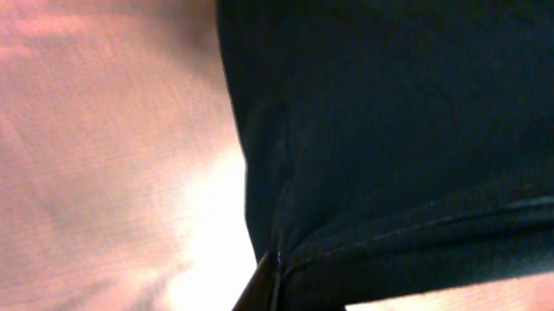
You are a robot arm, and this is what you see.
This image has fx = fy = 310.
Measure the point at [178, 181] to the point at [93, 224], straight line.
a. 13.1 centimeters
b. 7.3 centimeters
b. 7.3 centimeters
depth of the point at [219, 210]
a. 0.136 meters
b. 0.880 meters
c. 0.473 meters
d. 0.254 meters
d. 0.254 meters
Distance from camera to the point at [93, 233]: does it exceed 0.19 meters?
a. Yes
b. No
a. Yes
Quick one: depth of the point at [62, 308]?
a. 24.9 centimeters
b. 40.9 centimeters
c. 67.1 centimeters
a. 24.9 centimeters
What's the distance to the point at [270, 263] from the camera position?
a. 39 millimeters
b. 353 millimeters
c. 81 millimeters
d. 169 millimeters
c. 81 millimeters
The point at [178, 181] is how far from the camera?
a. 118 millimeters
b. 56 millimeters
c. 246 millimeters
c. 246 millimeters
